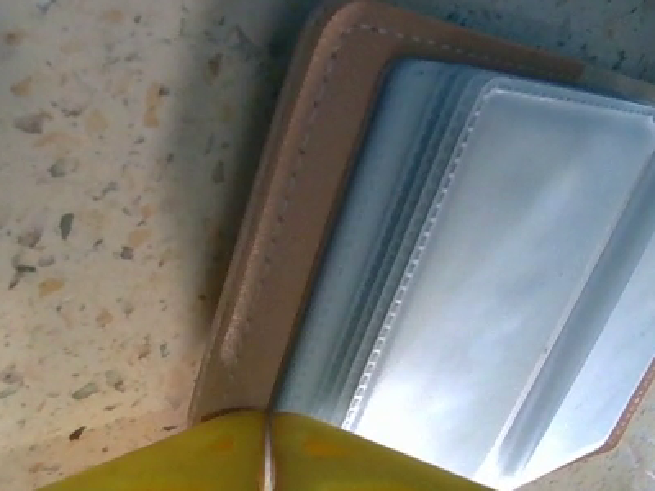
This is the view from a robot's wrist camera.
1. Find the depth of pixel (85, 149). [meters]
0.064 meters
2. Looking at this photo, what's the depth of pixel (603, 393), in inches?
6.6 inches
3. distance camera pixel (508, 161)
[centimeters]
9.2 centimeters
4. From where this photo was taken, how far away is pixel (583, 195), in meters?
0.109 meters
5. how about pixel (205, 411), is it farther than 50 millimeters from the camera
yes
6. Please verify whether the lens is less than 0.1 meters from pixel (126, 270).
yes
